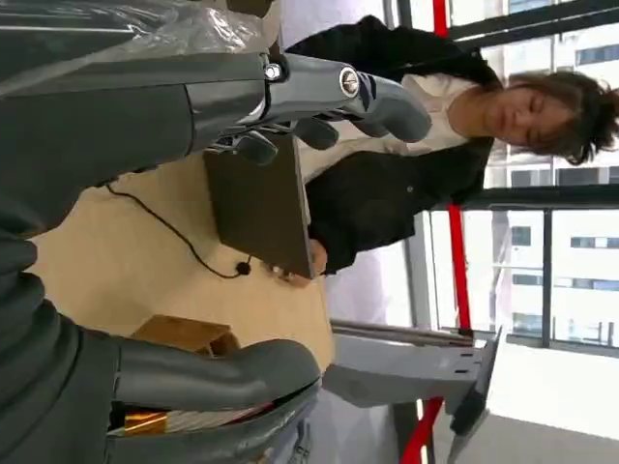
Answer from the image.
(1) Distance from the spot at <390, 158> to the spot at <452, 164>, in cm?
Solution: 13.2
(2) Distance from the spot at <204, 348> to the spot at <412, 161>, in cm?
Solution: 61.5
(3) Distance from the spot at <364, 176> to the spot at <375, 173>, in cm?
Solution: 2.6
